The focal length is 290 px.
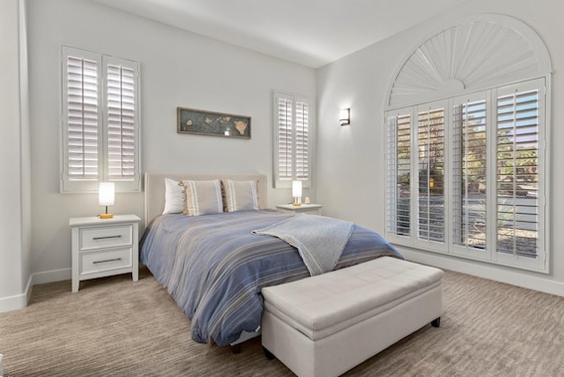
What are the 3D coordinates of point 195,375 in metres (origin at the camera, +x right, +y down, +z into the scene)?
(-0.50, 1.06, 1.64)

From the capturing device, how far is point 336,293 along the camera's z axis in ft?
5.62

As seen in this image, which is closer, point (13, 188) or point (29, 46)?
point (13, 188)

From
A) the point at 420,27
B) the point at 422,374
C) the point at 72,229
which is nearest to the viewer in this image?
the point at 422,374

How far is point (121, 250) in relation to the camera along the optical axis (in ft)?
9.64

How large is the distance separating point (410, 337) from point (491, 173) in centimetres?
212

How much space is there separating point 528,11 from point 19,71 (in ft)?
15.7

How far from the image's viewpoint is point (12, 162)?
7.62 feet

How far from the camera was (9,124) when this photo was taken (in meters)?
2.32

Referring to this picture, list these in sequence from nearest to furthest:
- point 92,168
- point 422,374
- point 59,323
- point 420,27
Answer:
point 422,374
point 59,323
point 92,168
point 420,27

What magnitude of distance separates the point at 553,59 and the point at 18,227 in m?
5.09

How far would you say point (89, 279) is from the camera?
9.50 ft

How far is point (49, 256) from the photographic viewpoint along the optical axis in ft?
9.77

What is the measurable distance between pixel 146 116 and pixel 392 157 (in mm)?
3360

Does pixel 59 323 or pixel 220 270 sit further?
pixel 59 323

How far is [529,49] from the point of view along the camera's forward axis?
9.54 ft

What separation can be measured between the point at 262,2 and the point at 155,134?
6.70 ft

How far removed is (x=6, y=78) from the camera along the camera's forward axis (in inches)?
90.3

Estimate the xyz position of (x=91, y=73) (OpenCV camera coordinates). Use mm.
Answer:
(-2145, -1300, 3109)

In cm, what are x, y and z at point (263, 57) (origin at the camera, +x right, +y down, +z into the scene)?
(-31, -214, 457)

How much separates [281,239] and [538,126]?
9.23 ft

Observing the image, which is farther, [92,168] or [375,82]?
[375,82]

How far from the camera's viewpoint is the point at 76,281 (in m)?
2.72
